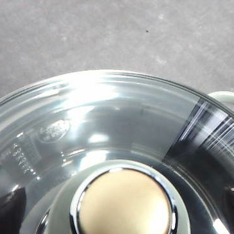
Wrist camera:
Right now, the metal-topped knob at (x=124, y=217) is 1.1 cm from the gripper tips.
